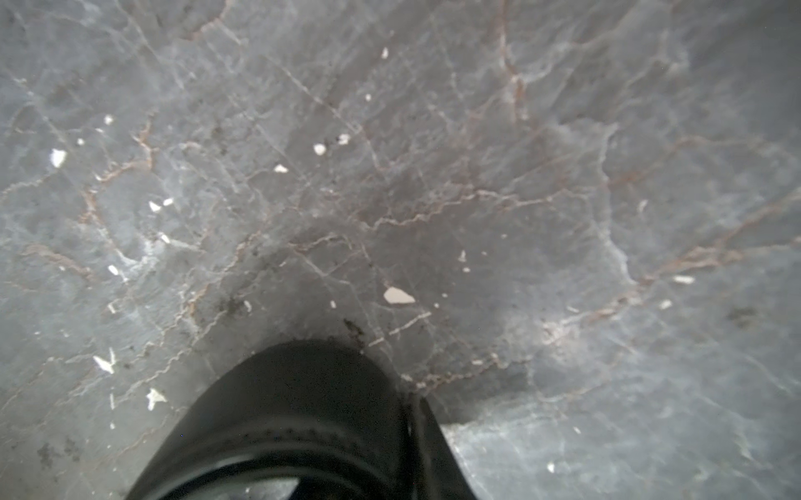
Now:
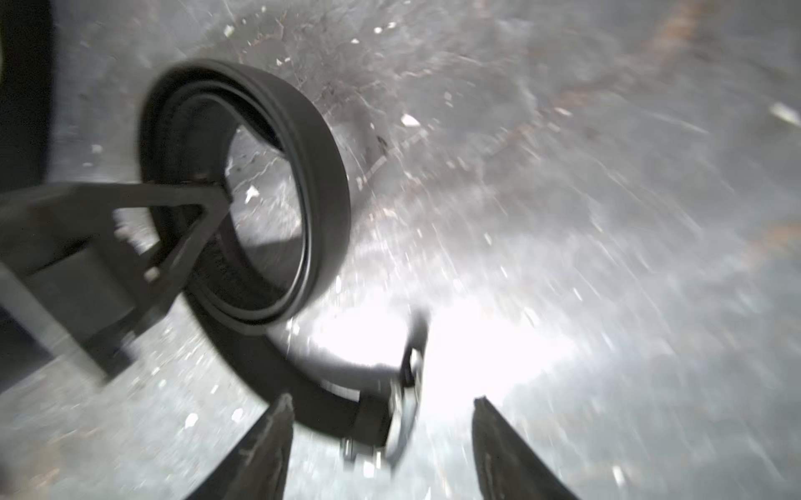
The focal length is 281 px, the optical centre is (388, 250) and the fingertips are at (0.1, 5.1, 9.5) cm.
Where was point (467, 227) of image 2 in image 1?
[516, 453]
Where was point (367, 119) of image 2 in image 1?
[323, 295]
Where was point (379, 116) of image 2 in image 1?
[342, 288]
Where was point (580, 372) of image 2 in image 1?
out of view
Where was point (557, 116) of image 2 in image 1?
[670, 285]
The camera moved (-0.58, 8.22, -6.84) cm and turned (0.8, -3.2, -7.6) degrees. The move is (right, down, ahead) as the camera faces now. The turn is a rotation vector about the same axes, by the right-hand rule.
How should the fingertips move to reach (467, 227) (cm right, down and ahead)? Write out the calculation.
Match in image 1: (516, 453)
Lens distortion: small
Corrected for the turn = (516, 453) rotated by (-0.8, 3.2, 7.6) degrees = (507, 481)
Shift in y = 481 - 227 = 254 px
Pixels from centre = 481 - 250 = 231 px
Depth = (focal length * move down - pixels from centre * move ahead) / shift = (281 * 8.22 - 231 * (-6.84)) / 254 = (2309.82 - (-1580.04)) / 254 = 3889.86 / 254 = 15.3 cm
Right of the camera: about 4.3 cm
Down from the camera: about -1.1 cm
From the fingertips = (right, down, depth) - fingertips = (4.3, -1.1, 15.3) - (0.1, 5.1, 9.5) = (4.2, -6.2, 5.8) cm
Is that point where the fingertips would close? no
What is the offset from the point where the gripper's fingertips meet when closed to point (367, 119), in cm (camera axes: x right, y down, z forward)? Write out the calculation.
Match in image 1: (323, 295)
Lens distortion: small
Corrected for the turn = (323, 295) rotated by (-0.8, 3.2, 7.6) degrees = (334, 291)
Shift in y = 291 - 119 = 172 px
Pixels from centre = 291 - 250 = 41 px
Depth = (focal length * move down - pixels from centre * move ahead) / shift = (281 * 8.22 - 41 * (-6.84)) / 172 = (2309.82 - (-280.44)) / 172 = 2590.26 / 172 = 15.1 cm
Right of the camera: about -1.1 cm
Down from the camera: about -6.6 cm
From the fingertips = (right, down, depth) - fingertips = (-1.1, -6.6, 15.1) - (0.1, 5.1, 9.5) = (-1.2, -11.7, 5.6) cm
Is that point where the fingertips would close? no
